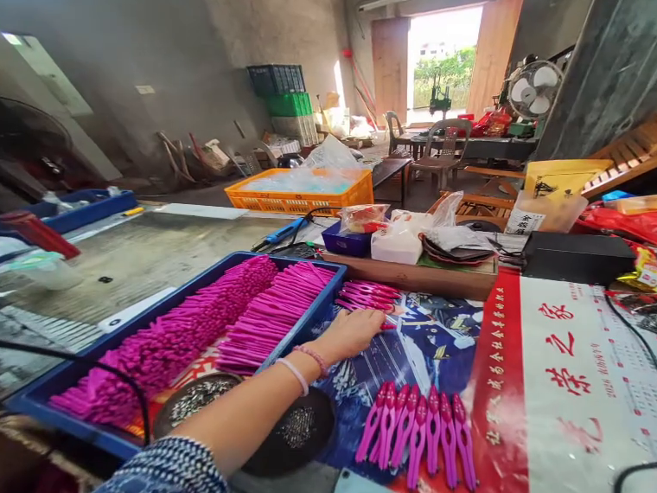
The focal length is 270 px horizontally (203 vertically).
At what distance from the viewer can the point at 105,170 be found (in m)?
4.30

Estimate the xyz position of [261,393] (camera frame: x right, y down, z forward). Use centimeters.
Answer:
(-6.6, 19.3, 27.0)

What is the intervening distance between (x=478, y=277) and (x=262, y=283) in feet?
1.43

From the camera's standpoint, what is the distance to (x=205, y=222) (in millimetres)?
1098

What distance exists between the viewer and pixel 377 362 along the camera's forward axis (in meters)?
0.41

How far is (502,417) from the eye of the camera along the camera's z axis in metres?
0.30

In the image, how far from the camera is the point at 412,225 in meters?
0.47

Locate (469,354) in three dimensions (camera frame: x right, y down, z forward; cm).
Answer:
(22.4, 22.8, 39.4)

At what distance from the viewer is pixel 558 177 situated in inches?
24.86

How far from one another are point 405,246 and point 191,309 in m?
0.40

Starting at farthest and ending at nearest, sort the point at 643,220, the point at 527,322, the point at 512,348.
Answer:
the point at 643,220 > the point at 527,322 > the point at 512,348

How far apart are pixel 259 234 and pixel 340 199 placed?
303 millimetres

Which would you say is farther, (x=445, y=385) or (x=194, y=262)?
(x=194, y=262)

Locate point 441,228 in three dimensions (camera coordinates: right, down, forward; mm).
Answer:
(203, -43, 467)

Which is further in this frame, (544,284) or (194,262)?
(194,262)

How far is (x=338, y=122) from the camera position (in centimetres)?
477.2

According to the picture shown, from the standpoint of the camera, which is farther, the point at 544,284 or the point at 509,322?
the point at 544,284

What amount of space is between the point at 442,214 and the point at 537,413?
416 millimetres

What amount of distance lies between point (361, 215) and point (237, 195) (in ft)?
2.50

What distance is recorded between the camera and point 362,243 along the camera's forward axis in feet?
1.69

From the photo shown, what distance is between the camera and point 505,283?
0.52 meters

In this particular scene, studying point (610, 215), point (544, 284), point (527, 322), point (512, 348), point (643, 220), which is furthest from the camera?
point (610, 215)

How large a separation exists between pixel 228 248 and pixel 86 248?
1.686 ft
